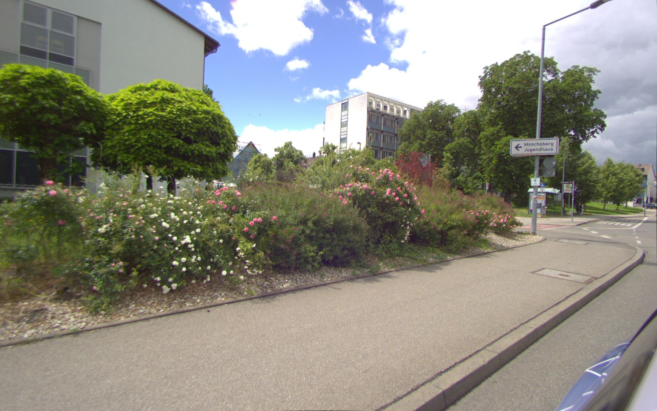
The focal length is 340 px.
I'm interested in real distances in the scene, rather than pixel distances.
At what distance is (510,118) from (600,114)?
8.32 meters

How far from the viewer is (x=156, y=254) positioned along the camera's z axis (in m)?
4.20

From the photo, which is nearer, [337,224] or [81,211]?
[81,211]

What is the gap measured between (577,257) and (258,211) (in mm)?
8292

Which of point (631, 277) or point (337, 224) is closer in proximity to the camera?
point (337, 224)

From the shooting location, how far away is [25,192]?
3.89 metres

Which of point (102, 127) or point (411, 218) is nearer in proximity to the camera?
point (411, 218)

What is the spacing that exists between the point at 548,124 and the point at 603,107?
235 inches

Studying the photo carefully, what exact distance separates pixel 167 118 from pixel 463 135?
4243 cm

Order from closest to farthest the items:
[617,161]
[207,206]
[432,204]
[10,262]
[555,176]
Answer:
1. [10,262]
2. [207,206]
3. [432,204]
4. [555,176]
5. [617,161]

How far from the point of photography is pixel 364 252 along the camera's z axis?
6.72 metres

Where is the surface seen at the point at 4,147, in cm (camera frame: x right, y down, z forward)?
(-1548, -251, 1648)

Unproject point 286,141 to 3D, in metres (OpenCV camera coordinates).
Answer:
(-6.49, -9.92, 58.93)

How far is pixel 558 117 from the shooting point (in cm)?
3587

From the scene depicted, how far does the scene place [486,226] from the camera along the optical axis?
1204 cm

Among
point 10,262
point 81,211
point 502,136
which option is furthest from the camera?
point 502,136

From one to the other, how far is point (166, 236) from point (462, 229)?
716cm

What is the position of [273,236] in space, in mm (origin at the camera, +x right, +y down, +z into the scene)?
(-793, 528, 5363)

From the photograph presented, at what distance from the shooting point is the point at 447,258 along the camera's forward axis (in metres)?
7.62

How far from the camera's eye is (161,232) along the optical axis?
4.42 m

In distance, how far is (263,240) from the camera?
5324mm

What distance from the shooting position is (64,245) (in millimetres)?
4416

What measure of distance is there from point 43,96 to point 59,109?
1.35 feet
